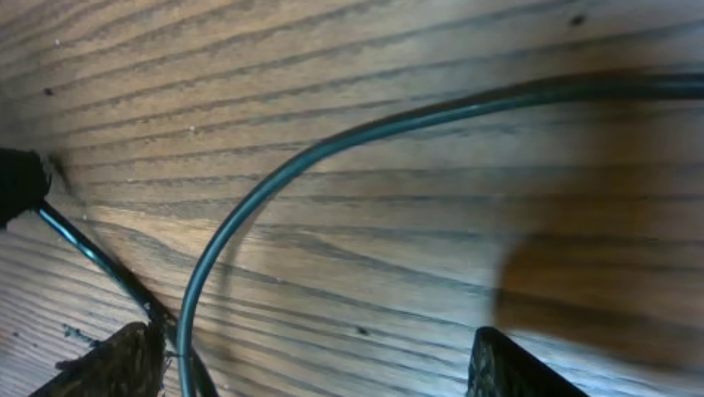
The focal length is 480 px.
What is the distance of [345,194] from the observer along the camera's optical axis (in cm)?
11.7

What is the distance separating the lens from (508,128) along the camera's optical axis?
98mm

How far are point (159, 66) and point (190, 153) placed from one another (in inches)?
1.03

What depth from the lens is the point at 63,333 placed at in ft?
0.60

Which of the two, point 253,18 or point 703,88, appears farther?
point 253,18

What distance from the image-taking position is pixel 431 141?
10.5 centimetres

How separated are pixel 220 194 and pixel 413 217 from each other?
55mm

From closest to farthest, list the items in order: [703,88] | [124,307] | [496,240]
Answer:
[703,88]
[496,240]
[124,307]

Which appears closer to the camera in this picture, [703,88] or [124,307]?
[703,88]

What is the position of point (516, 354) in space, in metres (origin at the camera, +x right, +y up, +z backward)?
(0.027, -0.026, -0.082)

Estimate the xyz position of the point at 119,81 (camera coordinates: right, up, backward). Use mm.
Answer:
(-70, 35, -138)

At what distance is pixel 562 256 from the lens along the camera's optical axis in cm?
10.0

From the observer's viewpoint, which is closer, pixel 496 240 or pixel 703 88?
pixel 703 88

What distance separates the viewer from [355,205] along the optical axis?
0.12m

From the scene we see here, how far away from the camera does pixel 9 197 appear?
0.460 feet

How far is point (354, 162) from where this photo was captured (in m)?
0.11

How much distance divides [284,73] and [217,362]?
0.09 m

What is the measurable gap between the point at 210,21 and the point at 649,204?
107mm

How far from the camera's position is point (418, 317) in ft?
0.38

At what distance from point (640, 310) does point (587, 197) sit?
0.079ft

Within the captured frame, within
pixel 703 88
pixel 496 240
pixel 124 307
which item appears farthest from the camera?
pixel 124 307

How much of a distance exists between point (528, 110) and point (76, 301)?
16.6 centimetres

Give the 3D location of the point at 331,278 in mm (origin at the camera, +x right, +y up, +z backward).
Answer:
(-5, -20, -124)
